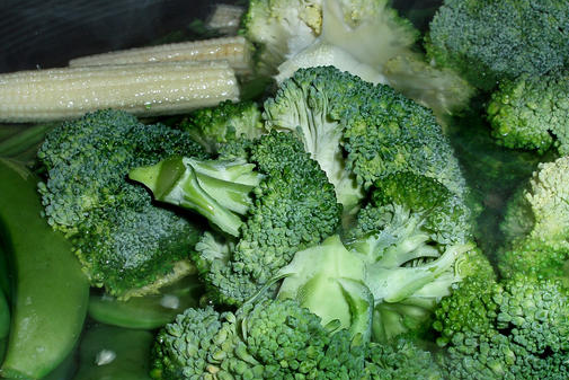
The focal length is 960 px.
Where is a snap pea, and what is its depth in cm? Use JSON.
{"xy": [30, 266], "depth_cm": 25.6}
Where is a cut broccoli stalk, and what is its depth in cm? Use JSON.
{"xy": [203, 187], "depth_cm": 24.5}
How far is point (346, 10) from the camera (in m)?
0.303
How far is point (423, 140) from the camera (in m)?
0.257
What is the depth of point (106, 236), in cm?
25.9
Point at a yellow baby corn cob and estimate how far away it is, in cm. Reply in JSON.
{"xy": [109, 90], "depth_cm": 30.5}
